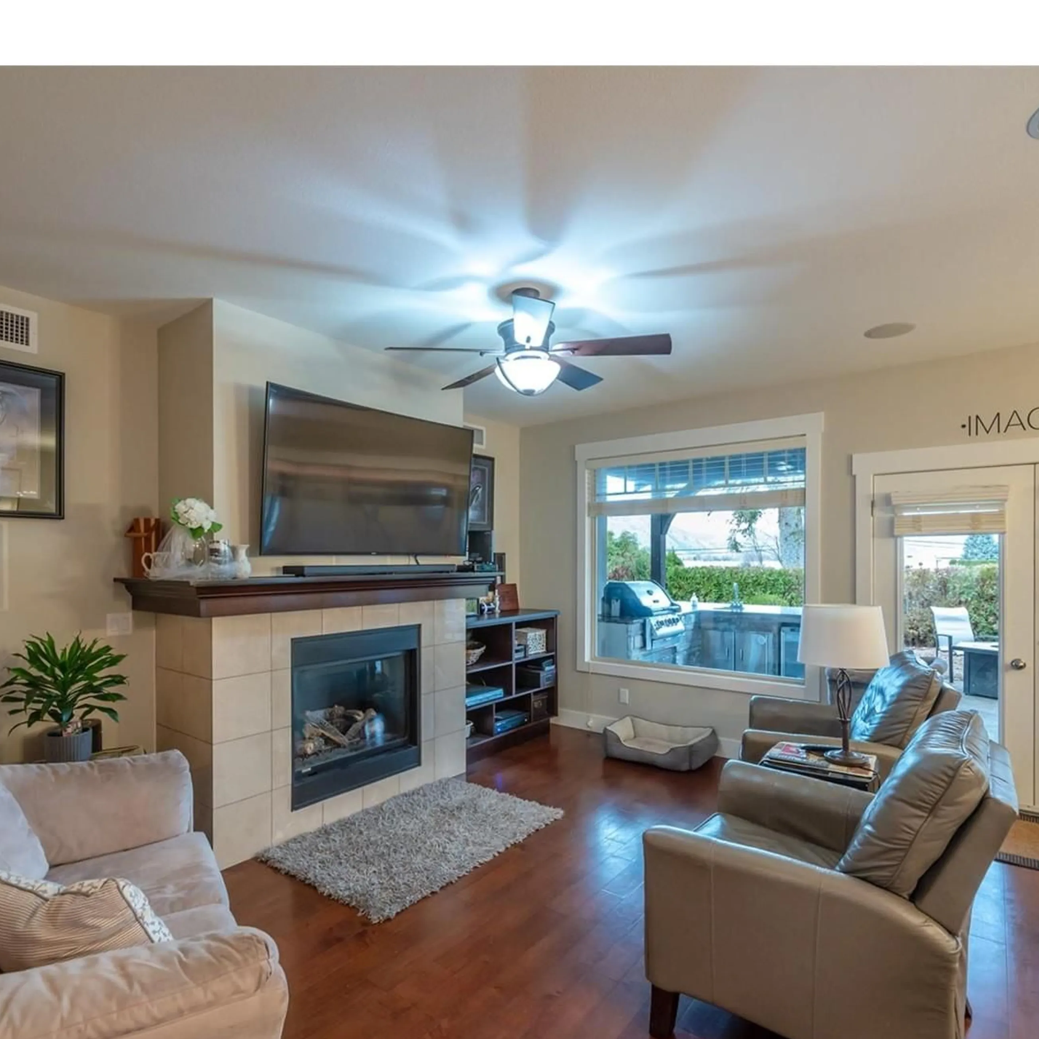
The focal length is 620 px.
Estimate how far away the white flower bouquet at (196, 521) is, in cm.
266.8
